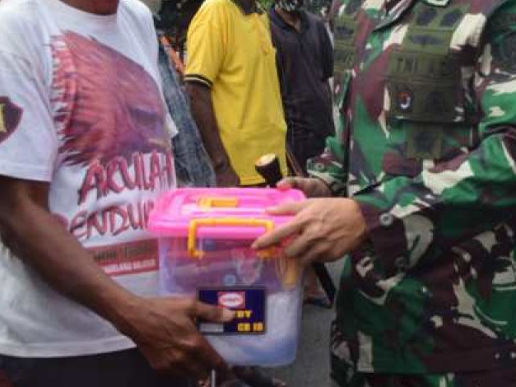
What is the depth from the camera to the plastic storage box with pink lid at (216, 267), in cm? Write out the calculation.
Edge pixels: (231, 187), (231, 366)
Real size parallel to the image plane ≈ 33.9 cm
Size in pixels = 366 − 187 = 179 px
Focal length ≈ 990 px
Depth = focal length × real size ÷ size in pixels = 990 × 33.9 ÷ 179 = 187.5 cm
